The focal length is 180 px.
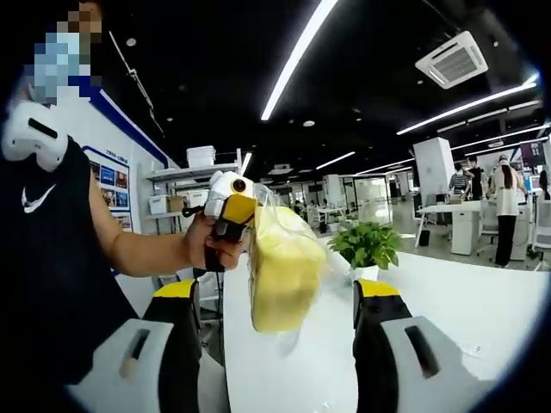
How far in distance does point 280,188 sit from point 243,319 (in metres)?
6.118

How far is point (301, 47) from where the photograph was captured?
1.231 metres

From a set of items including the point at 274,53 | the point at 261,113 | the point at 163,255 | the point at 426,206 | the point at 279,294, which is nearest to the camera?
the point at 279,294

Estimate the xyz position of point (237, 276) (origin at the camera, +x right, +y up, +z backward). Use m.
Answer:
(-0.270, -0.503, -1.145)

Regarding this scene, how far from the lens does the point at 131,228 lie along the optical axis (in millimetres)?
1707

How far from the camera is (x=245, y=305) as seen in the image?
747 mm

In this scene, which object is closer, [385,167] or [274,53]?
[274,53]

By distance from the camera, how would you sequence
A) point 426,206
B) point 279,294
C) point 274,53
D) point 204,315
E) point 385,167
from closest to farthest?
point 279,294
point 204,315
point 274,53
point 426,206
point 385,167

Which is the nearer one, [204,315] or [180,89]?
[204,315]

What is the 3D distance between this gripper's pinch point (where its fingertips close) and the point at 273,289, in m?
0.037

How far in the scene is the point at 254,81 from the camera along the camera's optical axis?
2.018 meters

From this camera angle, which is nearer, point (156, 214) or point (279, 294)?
point (279, 294)

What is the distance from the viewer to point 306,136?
12.887 feet

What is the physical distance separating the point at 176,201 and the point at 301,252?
2474 millimetres

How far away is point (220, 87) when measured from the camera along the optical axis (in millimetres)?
2033

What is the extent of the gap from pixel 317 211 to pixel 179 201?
4.769 meters

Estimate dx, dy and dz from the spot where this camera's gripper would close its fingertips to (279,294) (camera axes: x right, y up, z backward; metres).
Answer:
(-0.010, 0.003, 0.033)

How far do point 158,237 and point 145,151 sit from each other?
287.2 cm

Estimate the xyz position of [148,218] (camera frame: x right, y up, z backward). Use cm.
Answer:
(-183.8, -23.1, -212.4)

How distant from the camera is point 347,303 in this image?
2.108 feet

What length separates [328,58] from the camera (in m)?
1.610

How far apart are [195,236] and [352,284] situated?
81.4cm

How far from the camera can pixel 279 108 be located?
2.800 metres

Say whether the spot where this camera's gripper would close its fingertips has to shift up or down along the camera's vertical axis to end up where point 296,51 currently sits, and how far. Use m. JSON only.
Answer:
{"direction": "up", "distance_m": 1.512}

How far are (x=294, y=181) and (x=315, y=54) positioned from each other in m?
5.128

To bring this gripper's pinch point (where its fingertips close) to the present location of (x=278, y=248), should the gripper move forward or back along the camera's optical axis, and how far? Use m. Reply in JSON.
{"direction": "back", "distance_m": 0.034}

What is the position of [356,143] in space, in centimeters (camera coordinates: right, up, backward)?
(216.4, 161.7, -439.4)
